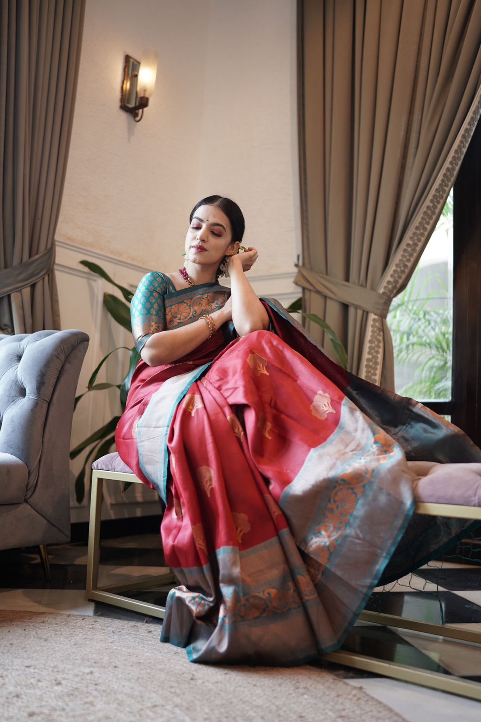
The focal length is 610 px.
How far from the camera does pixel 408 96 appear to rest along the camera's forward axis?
3064mm

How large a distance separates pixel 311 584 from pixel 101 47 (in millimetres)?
2884

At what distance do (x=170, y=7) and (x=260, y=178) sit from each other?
3.72ft

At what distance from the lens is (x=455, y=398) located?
3.05 m

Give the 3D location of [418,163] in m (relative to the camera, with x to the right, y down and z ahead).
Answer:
(0.88, -0.97, 3.01)

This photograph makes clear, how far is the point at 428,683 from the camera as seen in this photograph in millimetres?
1226

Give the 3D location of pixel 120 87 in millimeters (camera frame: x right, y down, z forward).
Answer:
(-636, -1454, 3234)

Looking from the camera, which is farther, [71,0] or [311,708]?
[71,0]

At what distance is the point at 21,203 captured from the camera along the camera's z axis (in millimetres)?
2592

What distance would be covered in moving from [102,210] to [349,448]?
2.23m

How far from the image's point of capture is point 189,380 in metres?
1.68

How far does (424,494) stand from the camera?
1.22 metres

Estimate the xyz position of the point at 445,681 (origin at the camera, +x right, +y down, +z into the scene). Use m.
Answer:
(0.40, 0.63, 1.20)

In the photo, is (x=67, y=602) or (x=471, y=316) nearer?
(x=67, y=602)

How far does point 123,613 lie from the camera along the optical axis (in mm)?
1719

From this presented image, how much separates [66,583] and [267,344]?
112 cm

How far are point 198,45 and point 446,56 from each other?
62.3 inches

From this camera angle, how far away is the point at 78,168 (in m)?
3.01

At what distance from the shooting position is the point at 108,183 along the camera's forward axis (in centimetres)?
317

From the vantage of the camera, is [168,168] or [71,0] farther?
[168,168]

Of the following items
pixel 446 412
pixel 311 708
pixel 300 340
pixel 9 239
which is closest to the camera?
pixel 311 708

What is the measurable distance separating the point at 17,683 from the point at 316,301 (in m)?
2.41

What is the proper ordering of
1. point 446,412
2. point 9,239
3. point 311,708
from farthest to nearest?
point 446,412, point 9,239, point 311,708
